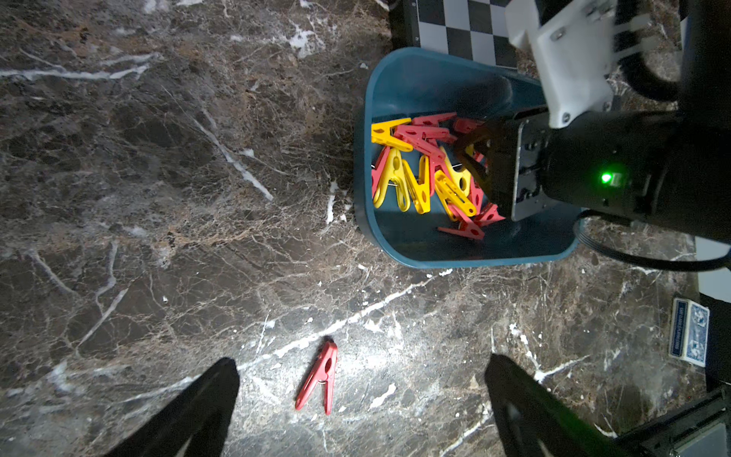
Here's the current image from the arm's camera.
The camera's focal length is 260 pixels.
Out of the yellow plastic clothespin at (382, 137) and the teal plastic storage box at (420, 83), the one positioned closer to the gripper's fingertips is the yellow plastic clothespin.
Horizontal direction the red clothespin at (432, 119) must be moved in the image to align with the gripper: left.
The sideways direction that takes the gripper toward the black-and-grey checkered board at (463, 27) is right.
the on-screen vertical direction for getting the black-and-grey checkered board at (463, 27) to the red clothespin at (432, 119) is down
